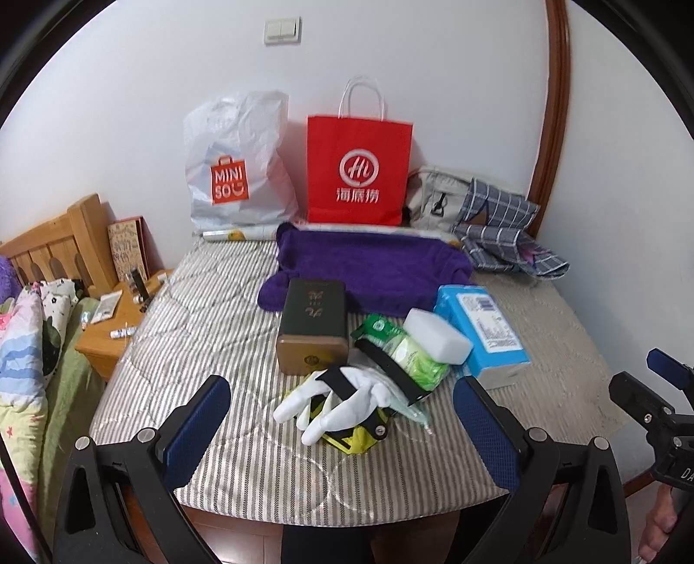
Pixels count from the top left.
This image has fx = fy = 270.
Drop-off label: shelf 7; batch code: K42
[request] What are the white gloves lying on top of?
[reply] A yellow and black item
[request] I need to know if the blue tissue pack seen at (482, 329) is closer than 60cm to the camera. Yes or no?
[reply] Yes
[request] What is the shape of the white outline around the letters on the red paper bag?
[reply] Circle
[request] Of the two, the white gloves seen at (349, 414) and the green wipes seen at (412, 352), which one is farther back?
[reply] green wipes
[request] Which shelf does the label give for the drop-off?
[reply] Shelf 7
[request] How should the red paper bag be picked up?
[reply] Lift it gently by its handles
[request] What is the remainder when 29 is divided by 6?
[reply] The remainder is 5.
[request] Tell me the distance from the viewpoint to the black strap seen at (390, 369). Answer in cm. Digits only.
[reply] 29.8
